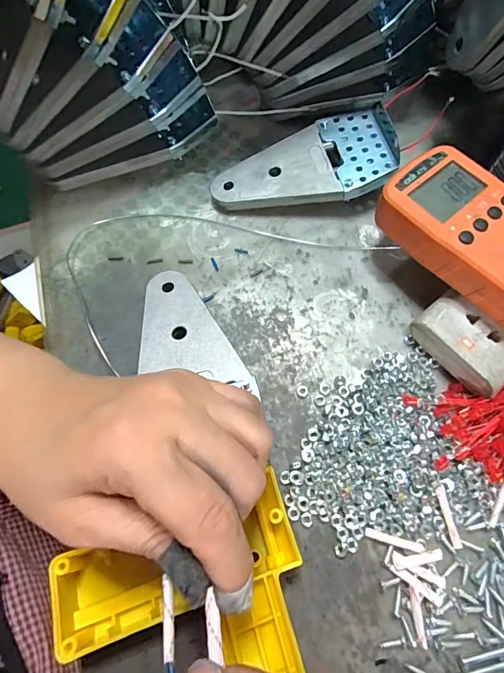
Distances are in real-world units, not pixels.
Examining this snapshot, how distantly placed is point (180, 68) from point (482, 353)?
0.267 metres

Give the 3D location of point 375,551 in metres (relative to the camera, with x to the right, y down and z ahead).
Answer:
(0.069, 0.118, 0.236)

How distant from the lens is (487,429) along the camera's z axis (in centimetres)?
23.8

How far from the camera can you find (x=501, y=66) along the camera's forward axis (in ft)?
0.854

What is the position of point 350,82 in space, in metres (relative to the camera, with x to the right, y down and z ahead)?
(0.077, -0.200, 0.304)

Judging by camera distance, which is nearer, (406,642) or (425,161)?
(406,642)

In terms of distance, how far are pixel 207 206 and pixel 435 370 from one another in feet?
0.666

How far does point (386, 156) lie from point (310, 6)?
0.108m

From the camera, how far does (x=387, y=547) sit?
23.4 cm

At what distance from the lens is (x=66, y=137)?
0.282m

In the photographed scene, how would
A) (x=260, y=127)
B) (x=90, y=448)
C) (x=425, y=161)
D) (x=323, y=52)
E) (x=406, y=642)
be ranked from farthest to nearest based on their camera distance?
(x=260, y=127)
(x=323, y=52)
(x=425, y=161)
(x=406, y=642)
(x=90, y=448)

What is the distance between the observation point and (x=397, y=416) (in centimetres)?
24.7

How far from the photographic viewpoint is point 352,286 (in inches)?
11.37

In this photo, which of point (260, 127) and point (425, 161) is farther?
point (260, 127)

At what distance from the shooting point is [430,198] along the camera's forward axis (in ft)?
0.786

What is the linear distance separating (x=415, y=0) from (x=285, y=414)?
0.947 feet

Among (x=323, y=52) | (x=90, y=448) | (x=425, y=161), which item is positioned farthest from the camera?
(x=323, y=52)

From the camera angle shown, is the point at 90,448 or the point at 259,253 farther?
the point at 259,253

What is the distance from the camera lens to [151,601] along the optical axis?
0.227 m

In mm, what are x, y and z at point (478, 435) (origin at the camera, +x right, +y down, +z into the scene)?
(134, 57, 239)

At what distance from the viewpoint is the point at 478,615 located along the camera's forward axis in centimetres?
22.2

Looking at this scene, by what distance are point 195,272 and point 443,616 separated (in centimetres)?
24.8
